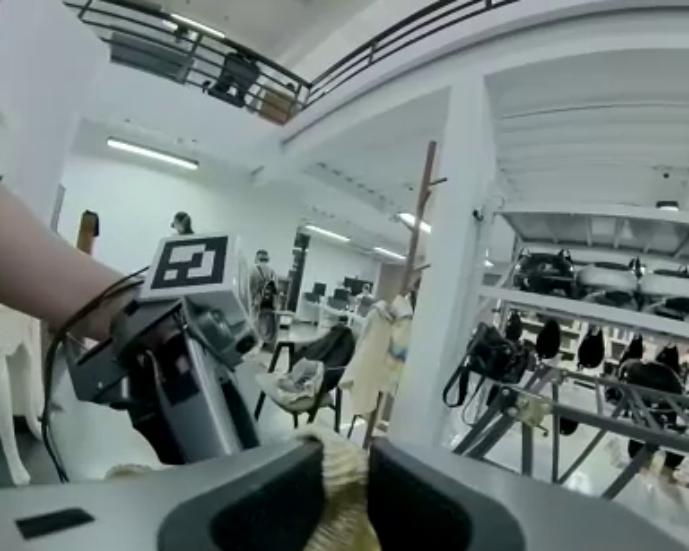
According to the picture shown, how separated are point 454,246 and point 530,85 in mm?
1099

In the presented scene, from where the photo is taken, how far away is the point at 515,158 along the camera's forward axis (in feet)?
7.648

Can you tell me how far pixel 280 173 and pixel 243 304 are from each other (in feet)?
12.379

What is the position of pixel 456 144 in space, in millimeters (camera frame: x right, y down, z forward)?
(603, -727, 1361)

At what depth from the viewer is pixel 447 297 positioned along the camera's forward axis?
1.252 metres

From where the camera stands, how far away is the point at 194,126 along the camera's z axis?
2905 millimetres

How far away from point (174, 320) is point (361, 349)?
996mm

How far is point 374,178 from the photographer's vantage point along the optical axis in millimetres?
3743

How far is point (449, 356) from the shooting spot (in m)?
1.228

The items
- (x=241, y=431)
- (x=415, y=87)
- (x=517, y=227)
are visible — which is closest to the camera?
(x=241, y=431)

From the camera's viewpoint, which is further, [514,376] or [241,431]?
[514,376]

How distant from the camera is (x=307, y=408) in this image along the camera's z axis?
119.1cm

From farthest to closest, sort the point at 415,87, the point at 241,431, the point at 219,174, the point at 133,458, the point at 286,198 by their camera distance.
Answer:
the point at 286,198 > the point at 219,174 > the point at 415,87 > the point at 133,458 > the point at 241,431

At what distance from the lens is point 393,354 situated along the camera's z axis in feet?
3.440

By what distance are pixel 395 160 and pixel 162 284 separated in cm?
332.4

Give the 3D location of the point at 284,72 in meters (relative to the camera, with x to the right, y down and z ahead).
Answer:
(-0.794, -2.689, 3.160)

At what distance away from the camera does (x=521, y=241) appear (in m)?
1.633

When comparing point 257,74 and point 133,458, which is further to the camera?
point 257,74

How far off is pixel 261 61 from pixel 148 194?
7.645 feet

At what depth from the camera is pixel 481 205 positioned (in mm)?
1293

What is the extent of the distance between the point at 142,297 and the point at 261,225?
14.925 feet

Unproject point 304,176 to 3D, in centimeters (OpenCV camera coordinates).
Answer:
(-55.0, -135.3, 362.4)

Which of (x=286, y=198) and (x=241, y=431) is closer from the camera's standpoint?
(x=241, y=431)
